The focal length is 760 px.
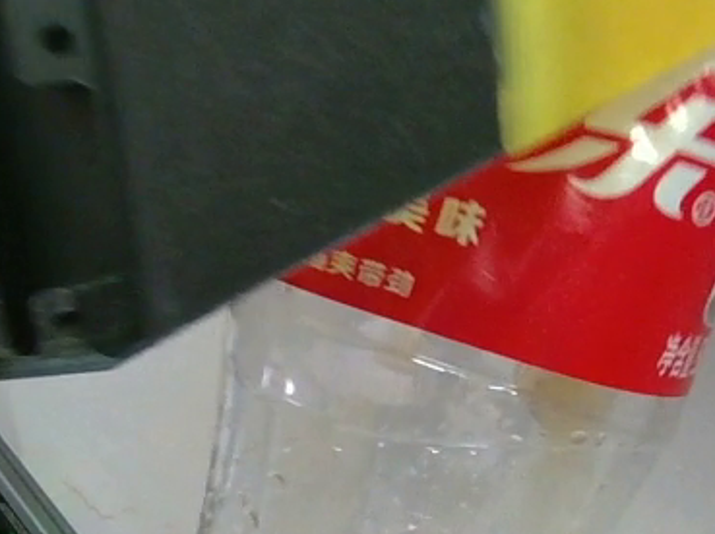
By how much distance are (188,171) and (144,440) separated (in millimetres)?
352

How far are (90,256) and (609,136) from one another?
0.184ft

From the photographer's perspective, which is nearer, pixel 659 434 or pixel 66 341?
pixel 66 341

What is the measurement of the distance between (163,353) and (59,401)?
0.089 m

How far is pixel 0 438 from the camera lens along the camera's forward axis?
46.4 centimetres

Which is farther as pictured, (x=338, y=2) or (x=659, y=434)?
(x=659, y=434)

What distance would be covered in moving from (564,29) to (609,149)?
1.7 centimetres

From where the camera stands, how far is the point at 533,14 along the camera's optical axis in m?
0.072

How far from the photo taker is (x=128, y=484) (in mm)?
396

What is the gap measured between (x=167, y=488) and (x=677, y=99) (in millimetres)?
353

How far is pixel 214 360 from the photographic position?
0.375 meters

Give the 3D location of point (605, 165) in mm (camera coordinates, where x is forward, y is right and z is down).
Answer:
(85, 27, -11)

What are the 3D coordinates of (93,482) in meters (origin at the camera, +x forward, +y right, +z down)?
(0.410, -0.147, 0.120)

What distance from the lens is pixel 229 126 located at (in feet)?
0.234

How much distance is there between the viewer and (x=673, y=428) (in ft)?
0.865

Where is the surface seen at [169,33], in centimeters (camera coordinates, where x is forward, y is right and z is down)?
(7.1, -1.7, -2.1)

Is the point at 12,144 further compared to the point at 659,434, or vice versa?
the point at 659,434

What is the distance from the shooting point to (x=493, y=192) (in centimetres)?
8.7

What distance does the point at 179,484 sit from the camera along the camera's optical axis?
37.8cm

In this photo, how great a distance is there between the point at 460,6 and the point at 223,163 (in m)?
0.026

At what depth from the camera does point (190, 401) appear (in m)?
0.381
